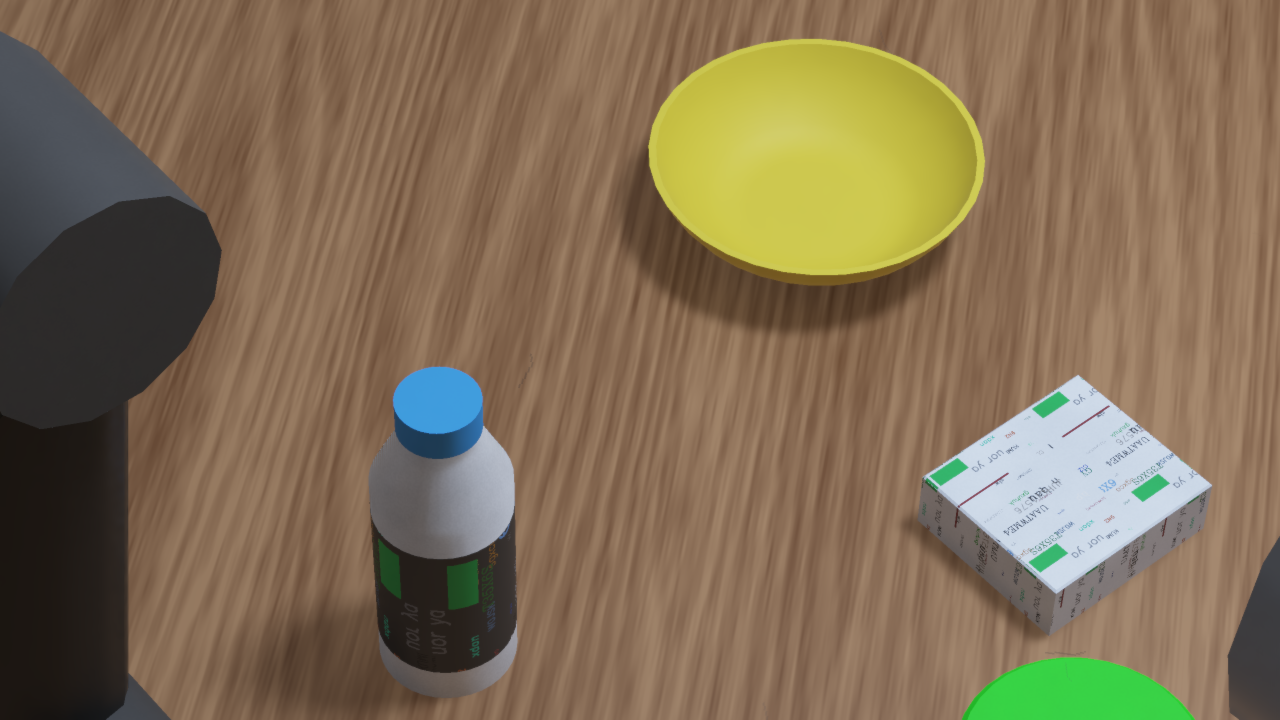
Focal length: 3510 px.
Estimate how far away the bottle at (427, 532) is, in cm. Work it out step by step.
Actual size ≈ 4.9 cm
Opposite edges: (372, 535), (514, 529)
Size in pixels = √((514 − 372)² + (535 − 529)²) = 142 px
Depth = focal length × actual size / size in pixels = 3510 × 4.9 / 142 = 121.1 cm
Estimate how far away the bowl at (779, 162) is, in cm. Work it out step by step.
Actual size ≈ 13.3 cm
Opposite edges: (650, 162), (984, 162)
Size in pixels = 984 − 650 = 334 px
Depth = focal length × actual size / size in pixels = 3510 × 13.3 / 334 = 139.8 cm
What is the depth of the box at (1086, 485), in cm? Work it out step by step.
Actual size ≈ 8.5 cm
Opposite edges: (971, 566), (1154, 439)
Size in pixels = √((1154 − 971)² + (566 − 439)²) = 223 px
Depth = focal length × actual size / size in pixels = 3510 × 8.5 / 223 = 133.8 cm
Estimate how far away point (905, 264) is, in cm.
136.9
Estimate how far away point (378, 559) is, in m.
1.223
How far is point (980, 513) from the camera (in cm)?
128.7
